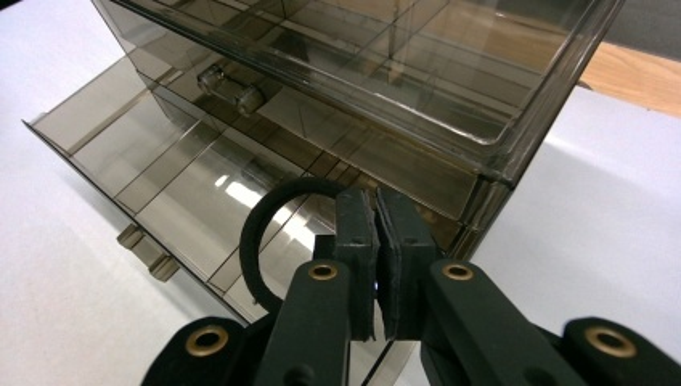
Depth ordering question: the spot at pixel 651,60 in front of the spot at pixel 273,253 relative to the camera?
a. No
b. Yes
Answer: a.
If I'm looking through this camera, how far away is the spot at pixel 73,222?
a. 1004 mm
b. 475 mm
c. 2124 mm
d. 224 mm
Answer: d.
Has the spot at pixel 69,21 got more than 300 mm of space between it and the camera?
a. No
b. Yes
Answer: b.
Which is at a greater distance from the camera, the spot at pixel 572,23 or the spot at pixel 561,172?
a. the spot at pixel 561,172
b. the spot at pixel 572,23
Answer: a.
How far is the spot at pixel 620,110 from where the picture was taken?
a. 238 mm
b. 95 mm
c. 150 mm
Answer: a.
